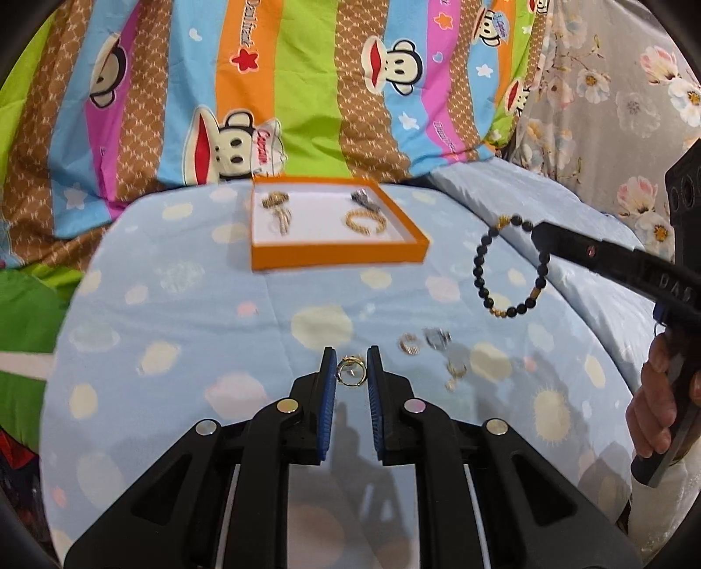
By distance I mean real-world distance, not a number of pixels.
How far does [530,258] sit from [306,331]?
0.407m

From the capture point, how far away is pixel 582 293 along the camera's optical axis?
31.7 centimetres

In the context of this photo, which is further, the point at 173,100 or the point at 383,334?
the point at 173,100

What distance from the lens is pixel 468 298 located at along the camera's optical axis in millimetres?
298

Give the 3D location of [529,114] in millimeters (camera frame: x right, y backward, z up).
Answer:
(794, -811, 757)

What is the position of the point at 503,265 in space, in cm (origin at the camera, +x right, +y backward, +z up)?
(24.1, -37.5, 3.1)

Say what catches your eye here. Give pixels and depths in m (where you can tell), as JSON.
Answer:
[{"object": "orange tray", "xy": [337, 255], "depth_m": 0.285}, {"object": "small gold ring", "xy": [351, 371]}, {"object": "striped cartoon quilt", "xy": [306, 87], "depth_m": 0.475}, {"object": "gold cuff bangle", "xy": [366, 221]}, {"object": "bracelet", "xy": [508, 267]}]

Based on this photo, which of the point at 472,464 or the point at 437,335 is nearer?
the point at 472,464

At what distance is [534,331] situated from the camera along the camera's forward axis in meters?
0.274

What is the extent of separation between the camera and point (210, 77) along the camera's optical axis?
1.175 feet

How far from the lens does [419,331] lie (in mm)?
247

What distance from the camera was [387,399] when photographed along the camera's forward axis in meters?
0.084

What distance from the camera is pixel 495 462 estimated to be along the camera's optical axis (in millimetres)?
49

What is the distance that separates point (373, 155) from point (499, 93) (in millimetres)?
712

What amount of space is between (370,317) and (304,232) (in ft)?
0.506

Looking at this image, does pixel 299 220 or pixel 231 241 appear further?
pixel 299 220

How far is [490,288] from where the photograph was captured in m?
0.321

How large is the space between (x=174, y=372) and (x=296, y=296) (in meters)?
0.134
